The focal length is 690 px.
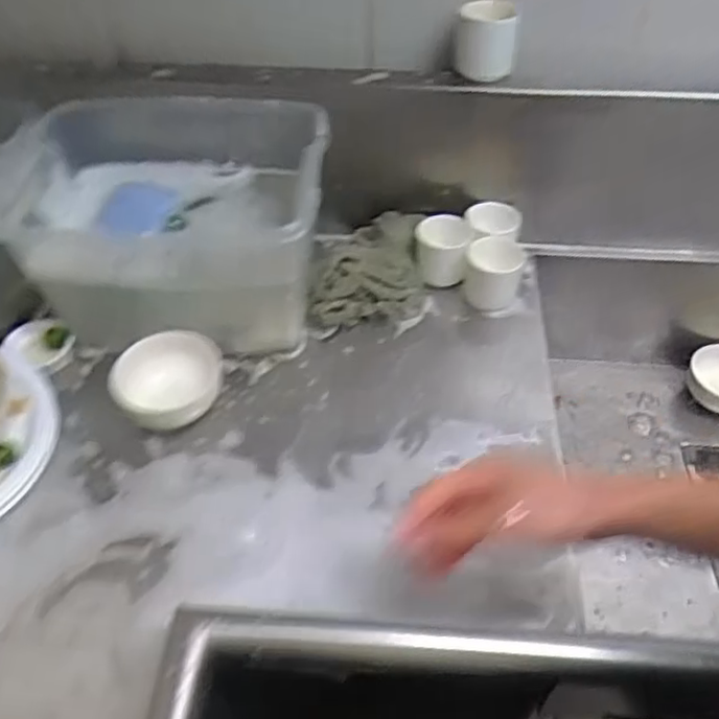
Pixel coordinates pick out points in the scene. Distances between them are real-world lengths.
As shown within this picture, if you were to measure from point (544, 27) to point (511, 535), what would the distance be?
2.069 ft

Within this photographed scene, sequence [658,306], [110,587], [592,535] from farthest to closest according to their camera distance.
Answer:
1. [658,306]
2. [110,587]
3. [592,535]

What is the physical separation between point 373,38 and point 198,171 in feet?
0.843

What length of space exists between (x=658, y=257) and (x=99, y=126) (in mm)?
769

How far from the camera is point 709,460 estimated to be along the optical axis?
96.3 centimetres

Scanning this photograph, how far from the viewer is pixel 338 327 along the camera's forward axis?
2.715ft

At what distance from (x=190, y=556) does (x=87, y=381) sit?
265mm

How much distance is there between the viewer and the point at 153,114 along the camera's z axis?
33.16 inches

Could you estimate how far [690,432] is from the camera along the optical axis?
0.979m

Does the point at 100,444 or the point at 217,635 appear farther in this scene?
the point at 100,444

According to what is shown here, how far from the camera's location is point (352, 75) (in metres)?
0.843

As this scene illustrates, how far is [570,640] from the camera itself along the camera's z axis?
0.522m

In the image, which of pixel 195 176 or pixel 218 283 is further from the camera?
pixel 195 176

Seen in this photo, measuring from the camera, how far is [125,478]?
691 millimetres

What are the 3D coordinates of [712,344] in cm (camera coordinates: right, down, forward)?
(52.4, -2.3, 102.1)

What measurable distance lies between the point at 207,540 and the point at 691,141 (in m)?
0.746

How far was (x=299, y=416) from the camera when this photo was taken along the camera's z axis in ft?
2.445

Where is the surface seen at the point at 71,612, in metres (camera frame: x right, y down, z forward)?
(-0.252, 0.222, 0.602)

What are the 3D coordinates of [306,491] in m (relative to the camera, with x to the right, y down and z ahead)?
(-0.052, 0.130, 0.677)

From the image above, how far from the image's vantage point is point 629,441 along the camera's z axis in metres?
0.968

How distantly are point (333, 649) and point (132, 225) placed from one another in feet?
1.882

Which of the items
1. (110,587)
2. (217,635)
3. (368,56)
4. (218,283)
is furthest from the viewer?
(368,56)

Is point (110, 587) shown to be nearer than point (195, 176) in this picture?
Yes
